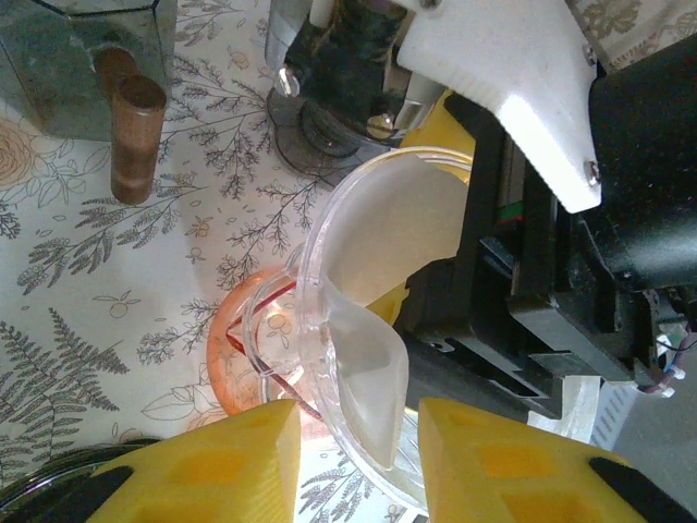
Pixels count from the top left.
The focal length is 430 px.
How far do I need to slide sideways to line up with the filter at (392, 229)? right by 0.011m
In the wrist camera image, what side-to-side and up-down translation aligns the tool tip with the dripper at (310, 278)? left by 0.012m and up by 0.022m
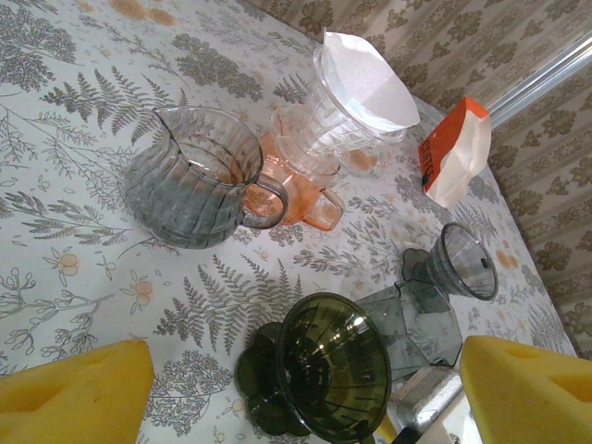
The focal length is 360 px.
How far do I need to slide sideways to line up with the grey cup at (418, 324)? right by 0.101m
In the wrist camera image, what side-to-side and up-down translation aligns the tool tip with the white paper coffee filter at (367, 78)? right by 0.056m and up by 0.049m
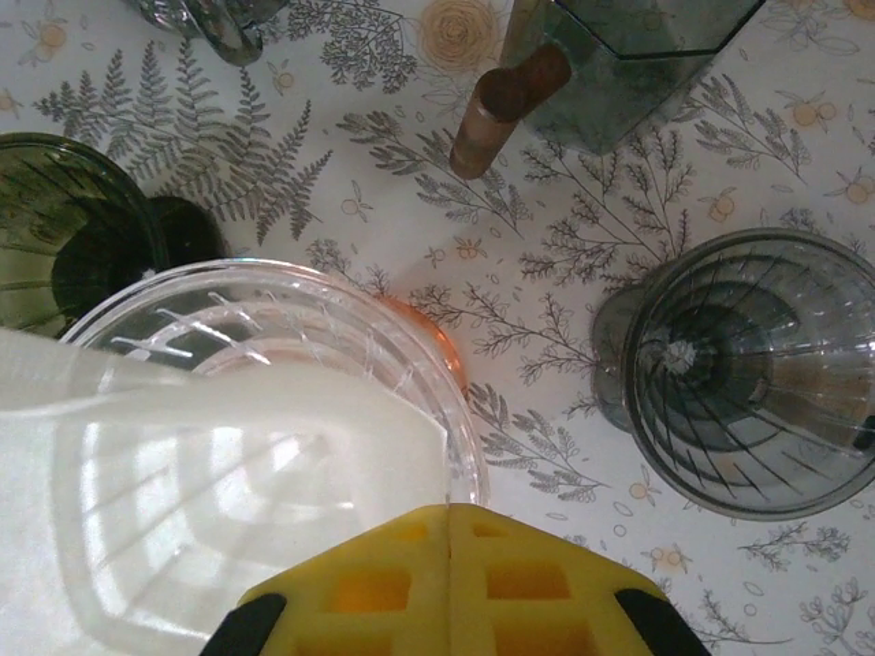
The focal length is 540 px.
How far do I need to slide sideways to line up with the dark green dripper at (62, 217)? left by 0.169m
